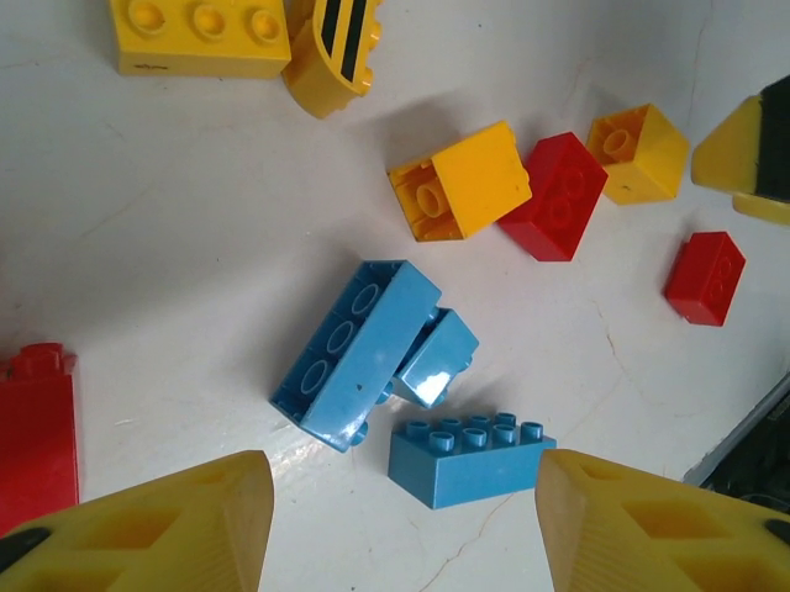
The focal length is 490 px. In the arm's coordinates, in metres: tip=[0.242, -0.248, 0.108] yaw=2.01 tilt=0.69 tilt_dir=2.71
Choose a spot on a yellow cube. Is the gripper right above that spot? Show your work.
Yellow cube: at (459, 181)
Where the gripper would land: (271, 394)
Error right in the image ≈ 0.060 m
Error up in the image ≈ 0.073 m
Image right, in the arm's axes = (cos(yaw), sin(yaw)) = (cos(2.01), sin(2.01)) = (-0.425, 0.905)
Image up, in the arm's axes = (-sin(yaw), cos(yaw)) = (-0.905, -0.425)
Move = error right × image right + error up × image up = 0.060 × (-0.425, 0.905) + 0.073 × (-0.905, -0.425) = (-0.092, 0.023) m
Target = tip + move = (0.242, -0.248) + (-0.092, 0.023) = (0.150, -0.225) m
Length of the move = √((-0.092)² + 0.023²) = 0.095 m
Lined up (within 0.02 m)? 0.095 ≥ 0.02, so no
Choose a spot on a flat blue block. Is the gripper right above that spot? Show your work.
Flat blue block: at (469, 463)
Where the gripper would land: (271, 394)
Error right in the image ≈ 0.066 m
Error up in the image ≈ -0.030 m
Image right, in the arm's axes = (cos(yaw), sin(yaw)) = (cos(2.01), sin(2.01)) = (-0.425, 0.905)
Image up, in the arm's axes = (-sin(yaw), cos(yaw)) = (-0.905, -0.425)
Move = error right × image right + error up × image up = 0.066 × (-0.425, 0.905) + (-0.030) × (-0.905, -0.425) = (-0.001, 0.072) m
Target = tip + move = (0.242, -0.248) + (-0.001, 0.072) = (0.241, -0.176) m
Length of the move = √((-0.001)² + 0.072²) = 0.072 m
Lined up (within 0.02 m)? 0.072 ≥ 0.02, so no
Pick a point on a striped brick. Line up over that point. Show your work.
Striped brick: at (336, 56)
Where the gripper would land: (271, 394)
Error right in the image ≈ 0.013 m
Error up in the image ≈ 0.107 m
Image right, in the arm's axes = (cos(yaw), sin(yaw)) = (cos(2.01), sin(2.01)) = (-0.425, 0.905)
Image up, in the arm's axes = (-sin(yaw), cos(yaw)) = (-0.905, -0.425)
Move = error right × image right + error up × image up = 0.013 × (-0.425, 0.905) + 0.107 × (-0.905, -0.425) = (-0.102, -0.034) m
Target = tip + move = (0.242, -0.248) + (-0.102, -0.034) = (0.140, -0.282) m
Length of the move = √((-0.102)² + (-0.034)²) = 0.108 m
Lined up before moving (within 0.02 m)? 0.108 ≥ 0.02, so no
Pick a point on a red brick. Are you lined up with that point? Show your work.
Red brick: at (556, 199)
Where the gripper would land: (271, 394)
Error right in the image ≈ 0.120 m
Error up in the image ≈ 0.073 m
Image right, in the arm's axes = (cos(yaw), sin(yaw)) = (cos(2.01), sin(2.01)) = (-0.425, 0.905)
Image up, in the arm's axes = (-sin(yaw), cos(yaw)) = (-0.905, -0.425)
Move = error right × image right + error up × image up = 0.120 × (-0.425, 0.905) + 0.073 × (-0.905, -0.425) = (-0.117, 0.078) m
Target = tip + move = (0.242, -0.248) + (-0.117, 0.078) = (0.125, -0.170) m
Length of the move = √((-0.117)² + 0.078²) = 0.141 m
Lined up (within 0.02 m)? 0.141 ≥ 0.02, so no
